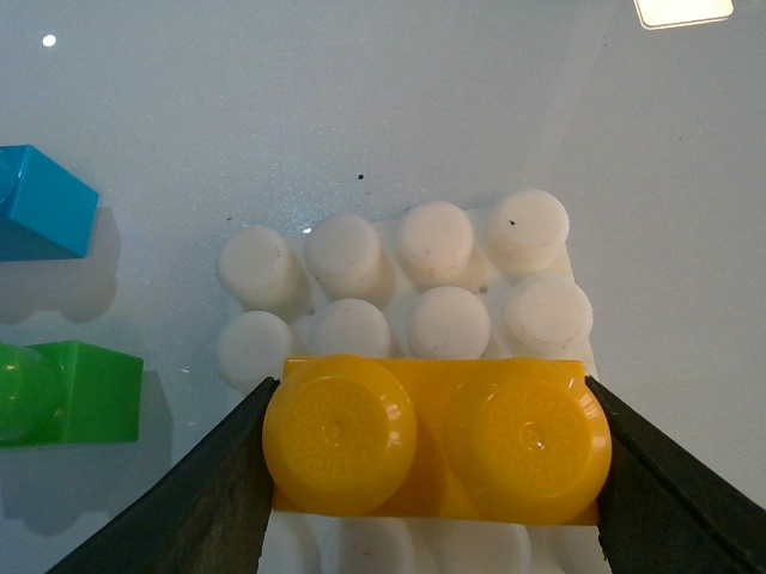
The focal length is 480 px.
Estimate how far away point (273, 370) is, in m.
0.15
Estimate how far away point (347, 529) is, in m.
0.14
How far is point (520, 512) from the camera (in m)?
0.07
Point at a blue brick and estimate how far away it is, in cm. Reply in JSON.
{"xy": [42, 207], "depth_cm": 17.9}
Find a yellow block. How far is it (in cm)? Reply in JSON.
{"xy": [437, 449], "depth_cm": 8.5}
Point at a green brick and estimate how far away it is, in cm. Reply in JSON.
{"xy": [83, 392], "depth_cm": 14.6}
